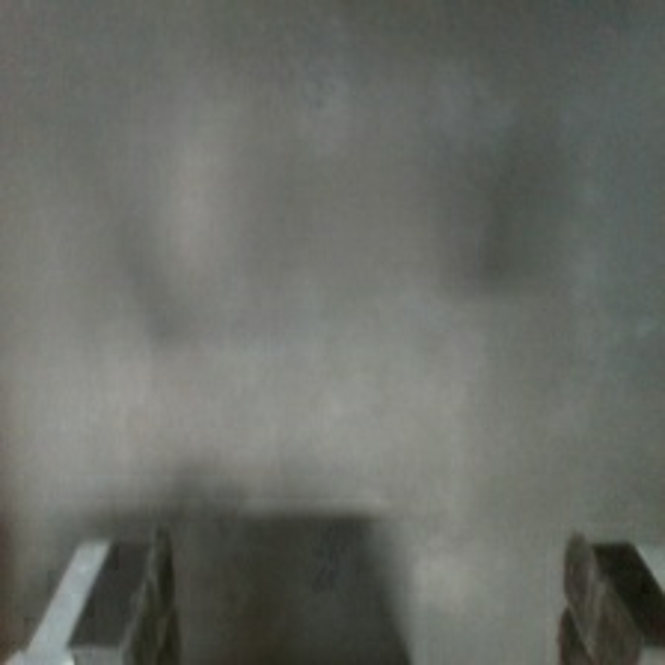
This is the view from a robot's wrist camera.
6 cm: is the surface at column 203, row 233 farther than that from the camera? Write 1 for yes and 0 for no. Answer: 1
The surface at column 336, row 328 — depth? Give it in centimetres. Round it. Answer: 10 cm
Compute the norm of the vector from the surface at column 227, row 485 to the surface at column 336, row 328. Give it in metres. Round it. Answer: 0.03 m
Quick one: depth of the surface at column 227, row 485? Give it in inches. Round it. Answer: 4 in
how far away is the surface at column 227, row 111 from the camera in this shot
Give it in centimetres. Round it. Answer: 9 cm
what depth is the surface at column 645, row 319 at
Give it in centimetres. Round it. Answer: 11 cm
